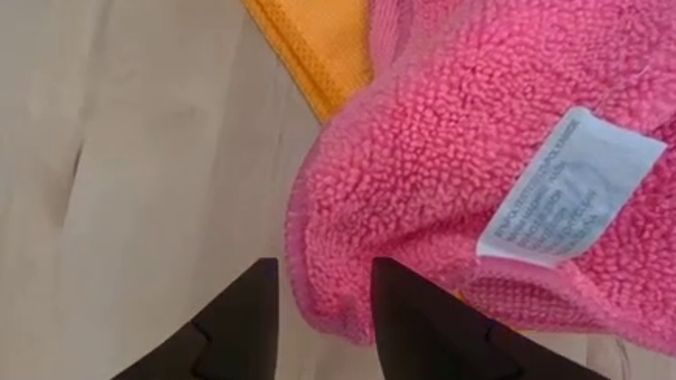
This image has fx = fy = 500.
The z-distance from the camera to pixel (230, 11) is 183 mm.
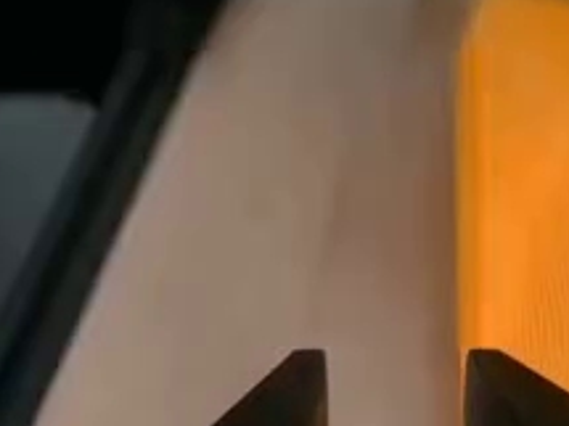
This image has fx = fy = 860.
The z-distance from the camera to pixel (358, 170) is 246 mm.
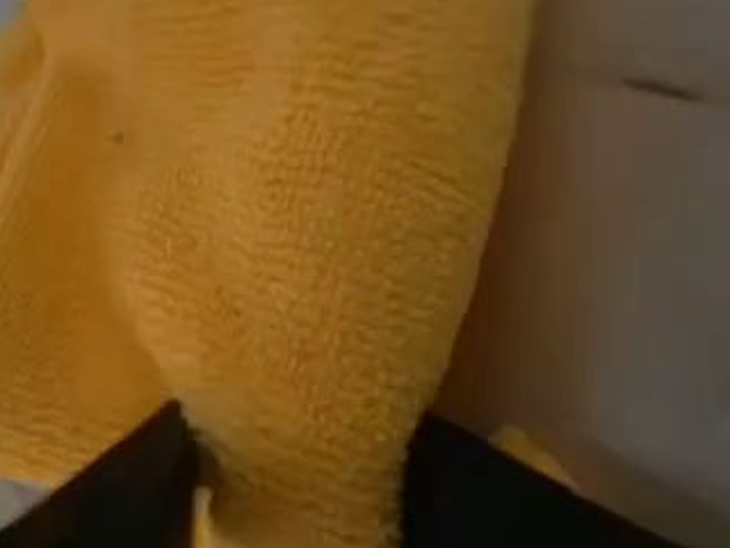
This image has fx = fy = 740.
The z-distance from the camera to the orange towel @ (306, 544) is 94 mm.
